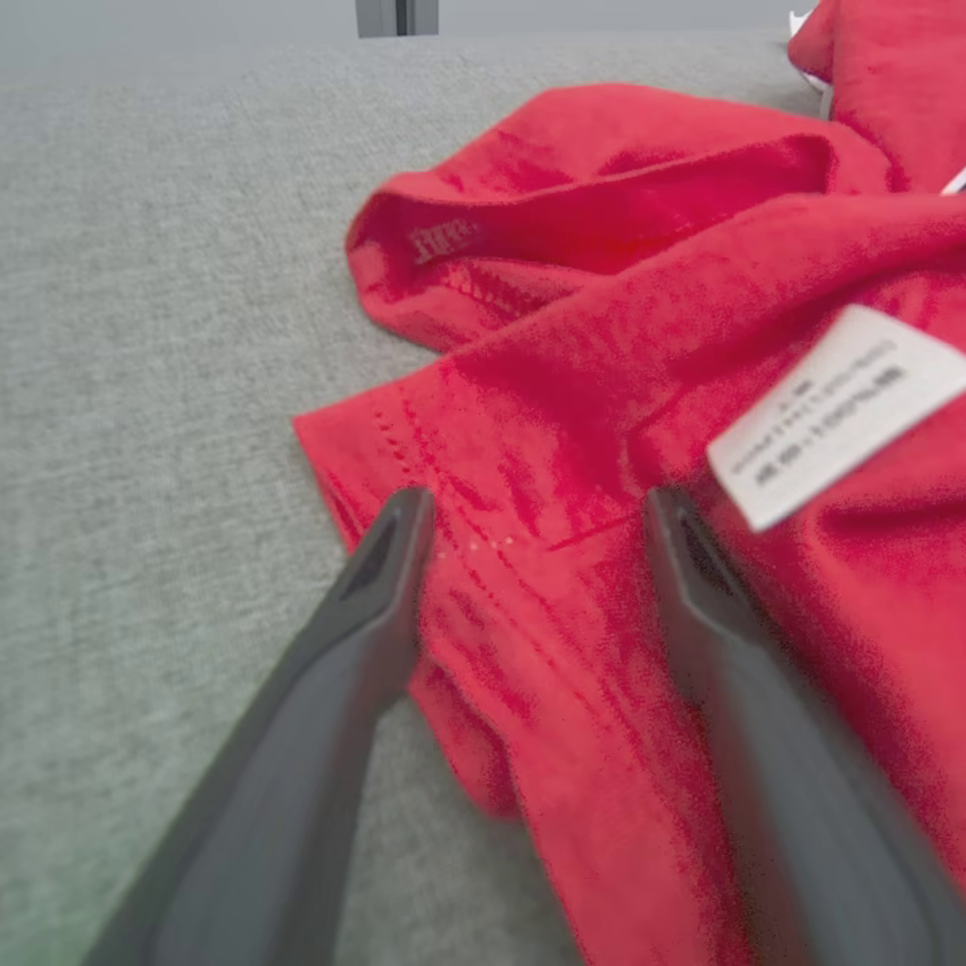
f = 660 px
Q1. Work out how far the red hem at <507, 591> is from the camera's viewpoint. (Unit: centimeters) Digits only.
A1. 9.5

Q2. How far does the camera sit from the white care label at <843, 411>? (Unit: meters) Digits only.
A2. 0.079

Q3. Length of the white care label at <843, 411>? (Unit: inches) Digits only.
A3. 1.2

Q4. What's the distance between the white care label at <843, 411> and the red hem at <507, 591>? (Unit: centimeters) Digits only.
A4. 5.1

